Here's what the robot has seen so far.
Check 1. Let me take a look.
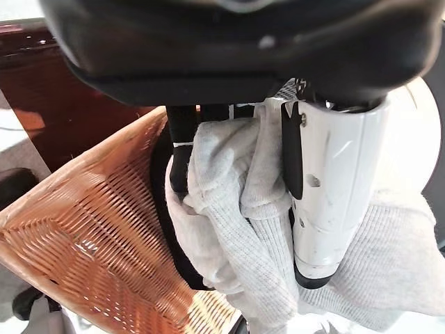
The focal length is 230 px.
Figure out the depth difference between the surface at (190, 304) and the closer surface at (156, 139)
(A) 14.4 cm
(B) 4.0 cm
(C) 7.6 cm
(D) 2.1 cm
(C) 7.6 cm
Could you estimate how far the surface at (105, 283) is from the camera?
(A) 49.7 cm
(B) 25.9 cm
(B) 25.9 cm
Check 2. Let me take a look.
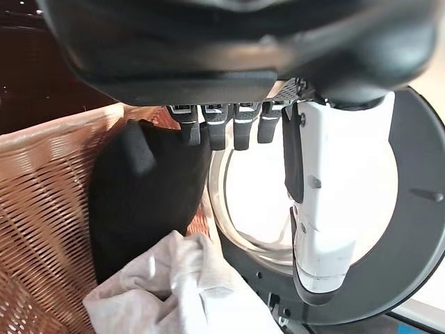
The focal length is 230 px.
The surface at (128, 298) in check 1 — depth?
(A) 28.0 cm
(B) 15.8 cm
(A) 28.0 cm
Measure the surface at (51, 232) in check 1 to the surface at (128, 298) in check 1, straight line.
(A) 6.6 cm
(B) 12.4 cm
(B) 12.4 cm
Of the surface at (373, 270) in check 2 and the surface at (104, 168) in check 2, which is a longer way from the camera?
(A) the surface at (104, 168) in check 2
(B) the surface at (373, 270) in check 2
(B) the surface at (373, 270) in check 2
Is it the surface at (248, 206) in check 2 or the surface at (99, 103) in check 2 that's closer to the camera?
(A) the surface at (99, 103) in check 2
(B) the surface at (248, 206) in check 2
(A) the surface at (99, 103) in check 2
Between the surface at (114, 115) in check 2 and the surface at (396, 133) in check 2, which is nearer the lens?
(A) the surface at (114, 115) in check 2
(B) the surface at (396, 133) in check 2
(A) the surface at (114, 115) in check 2
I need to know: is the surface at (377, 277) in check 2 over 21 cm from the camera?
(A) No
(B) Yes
(B) Yes
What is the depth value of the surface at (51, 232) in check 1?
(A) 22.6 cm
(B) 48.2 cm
(A) 22.6 cm
